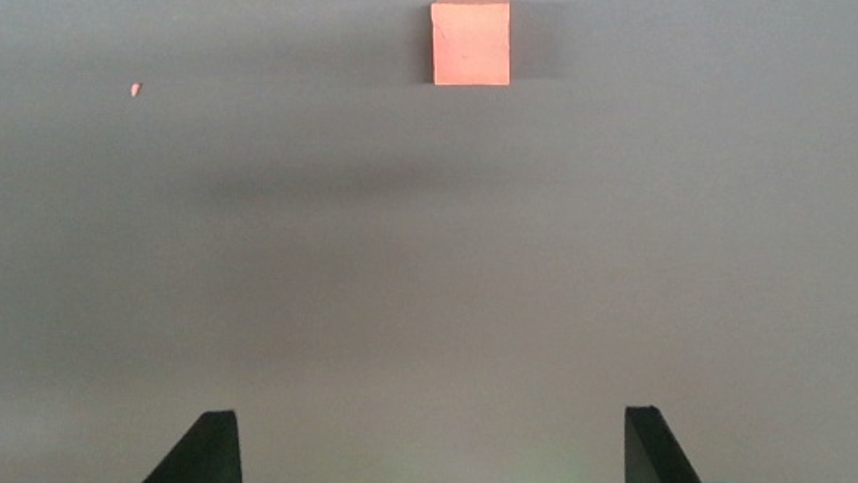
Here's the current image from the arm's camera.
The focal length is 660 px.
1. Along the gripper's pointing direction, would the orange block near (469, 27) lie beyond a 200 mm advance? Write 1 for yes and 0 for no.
1
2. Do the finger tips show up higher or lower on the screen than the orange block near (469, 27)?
lower
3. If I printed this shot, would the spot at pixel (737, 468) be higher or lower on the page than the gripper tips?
lower
